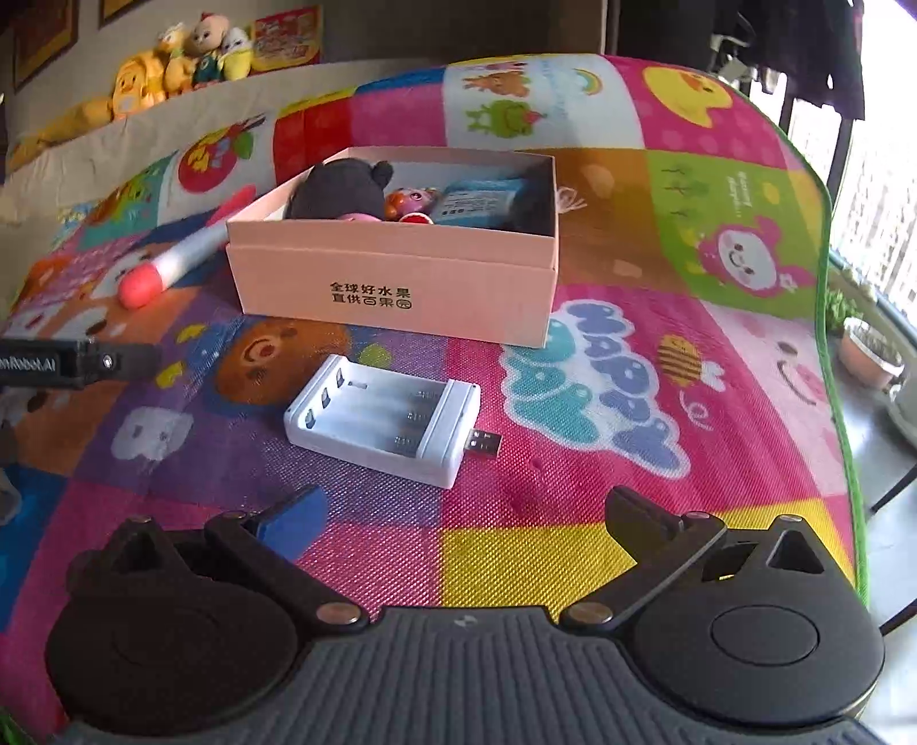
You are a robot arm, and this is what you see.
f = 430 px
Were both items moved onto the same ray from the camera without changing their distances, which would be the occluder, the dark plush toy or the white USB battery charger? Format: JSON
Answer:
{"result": "the white USB battery charger"}
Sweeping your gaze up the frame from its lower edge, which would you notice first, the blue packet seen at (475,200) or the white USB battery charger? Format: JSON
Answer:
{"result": "the white USB battery charger"}
